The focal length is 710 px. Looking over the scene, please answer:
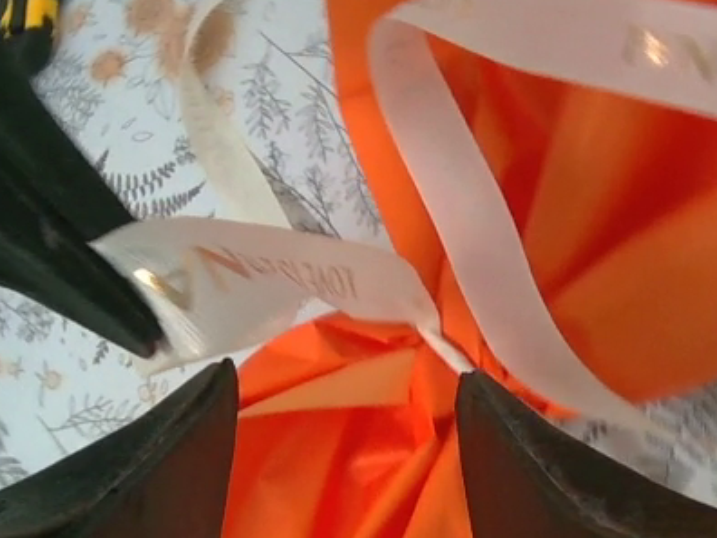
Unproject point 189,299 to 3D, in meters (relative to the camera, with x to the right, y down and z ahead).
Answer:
(-0.027, 0.005, 0.114)

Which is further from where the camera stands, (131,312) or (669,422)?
(669,422)

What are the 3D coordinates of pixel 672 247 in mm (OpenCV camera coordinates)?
(86, -6, 195)

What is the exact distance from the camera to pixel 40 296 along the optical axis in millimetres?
120

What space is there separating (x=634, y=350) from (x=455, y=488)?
6.6 cm

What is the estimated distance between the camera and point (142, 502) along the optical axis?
83 mm

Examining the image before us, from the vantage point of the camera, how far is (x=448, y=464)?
21.5 cm

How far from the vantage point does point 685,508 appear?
76 millimetres

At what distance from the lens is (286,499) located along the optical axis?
0.229 meters

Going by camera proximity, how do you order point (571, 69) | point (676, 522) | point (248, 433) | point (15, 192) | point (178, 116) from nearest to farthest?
point (676, 522)
point (15, 192)
point (571, 69)
point (248, 433)
point (178, 116)

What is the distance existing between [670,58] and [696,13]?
1.2 centimetres

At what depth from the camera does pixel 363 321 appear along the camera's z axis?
0.776 feet

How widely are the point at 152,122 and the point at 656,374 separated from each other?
10.98 inches

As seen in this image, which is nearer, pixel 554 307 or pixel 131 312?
pixel 131 312

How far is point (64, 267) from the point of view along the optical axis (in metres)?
0.108

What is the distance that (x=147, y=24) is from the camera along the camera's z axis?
1.288ft

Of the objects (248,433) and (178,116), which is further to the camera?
(178,116)

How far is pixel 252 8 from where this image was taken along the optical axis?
0.368 m

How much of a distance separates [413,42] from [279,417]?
0.136 m

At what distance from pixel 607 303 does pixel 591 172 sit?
0.037 metres

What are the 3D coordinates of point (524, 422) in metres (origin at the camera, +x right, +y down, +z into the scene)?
(0.025, 0.024, 0.109)

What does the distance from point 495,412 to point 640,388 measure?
104mm

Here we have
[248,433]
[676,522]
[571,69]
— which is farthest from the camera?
[248,433]
